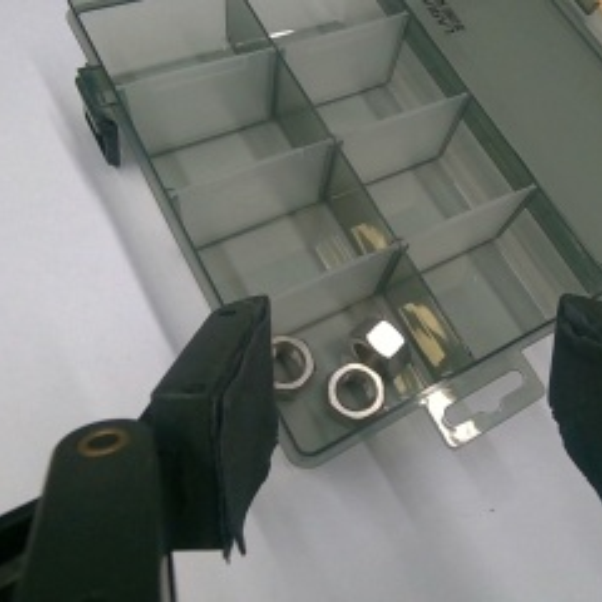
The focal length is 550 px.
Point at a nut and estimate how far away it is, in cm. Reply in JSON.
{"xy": [380, 344], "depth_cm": 19.8}
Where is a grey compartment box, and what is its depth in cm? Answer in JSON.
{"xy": [427, 164], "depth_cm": 25.9}
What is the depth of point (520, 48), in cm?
29.9
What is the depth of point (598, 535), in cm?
21.0
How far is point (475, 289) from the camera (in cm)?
23.8
